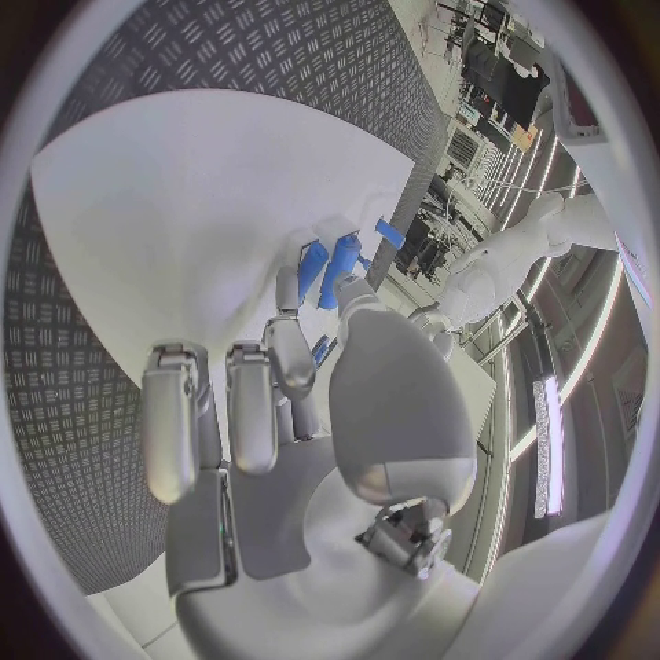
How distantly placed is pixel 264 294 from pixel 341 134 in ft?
0.348

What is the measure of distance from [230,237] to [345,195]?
0.351 ft

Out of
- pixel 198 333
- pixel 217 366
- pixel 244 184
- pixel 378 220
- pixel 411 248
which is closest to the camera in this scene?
pixel 244 184

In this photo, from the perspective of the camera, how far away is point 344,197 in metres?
0.144

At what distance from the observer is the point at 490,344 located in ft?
5.621

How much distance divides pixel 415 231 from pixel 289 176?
6.023 feet

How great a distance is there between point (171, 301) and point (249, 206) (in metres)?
0.053

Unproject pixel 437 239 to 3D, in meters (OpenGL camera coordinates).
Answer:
(1.085, 0.682, -1.485)

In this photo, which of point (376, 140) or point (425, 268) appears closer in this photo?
point (376, 140)

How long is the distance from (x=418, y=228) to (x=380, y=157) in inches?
67.69

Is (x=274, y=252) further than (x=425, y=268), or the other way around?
(x=425, y=268)

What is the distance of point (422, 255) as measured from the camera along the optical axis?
1.601m

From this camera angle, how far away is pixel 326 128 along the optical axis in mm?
85

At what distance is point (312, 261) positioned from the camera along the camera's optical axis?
0.123 metres

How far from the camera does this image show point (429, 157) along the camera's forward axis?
0.308m

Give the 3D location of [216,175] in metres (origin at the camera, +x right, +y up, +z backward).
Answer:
(-0.043, 0.050, -0.057)

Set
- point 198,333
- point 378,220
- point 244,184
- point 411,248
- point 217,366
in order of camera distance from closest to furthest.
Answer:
point 244,184 → point 198,333 → point 217,366 → point 378,220 → point 411,248

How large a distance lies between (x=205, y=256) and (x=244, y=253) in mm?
24

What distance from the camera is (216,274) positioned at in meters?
0.085

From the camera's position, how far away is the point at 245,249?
0.306 ft

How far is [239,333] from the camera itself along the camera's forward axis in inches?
5.06

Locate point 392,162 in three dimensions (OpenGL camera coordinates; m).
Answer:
(0.084, 0.163, -0.181)

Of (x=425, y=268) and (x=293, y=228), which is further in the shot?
(x=425, y=268)
